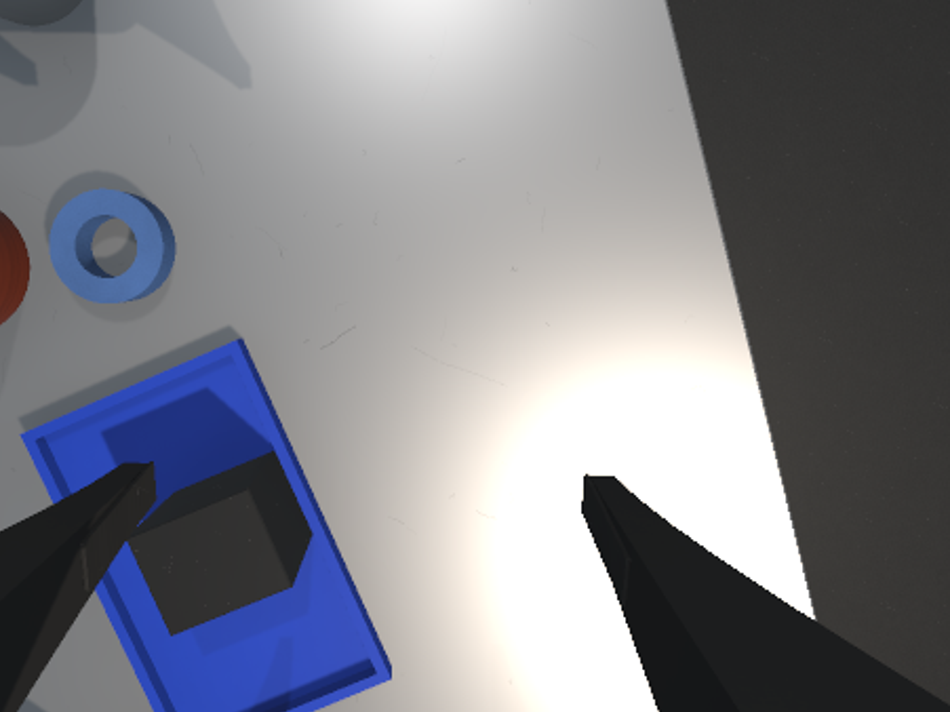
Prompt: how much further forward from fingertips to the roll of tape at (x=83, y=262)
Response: 21.8 centimetres

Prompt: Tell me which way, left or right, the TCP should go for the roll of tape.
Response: left

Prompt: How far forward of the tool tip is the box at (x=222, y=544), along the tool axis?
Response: 14.5 centimetres

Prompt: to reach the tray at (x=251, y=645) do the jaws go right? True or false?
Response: false

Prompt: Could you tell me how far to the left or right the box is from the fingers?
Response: 7.8 centimetres to the left

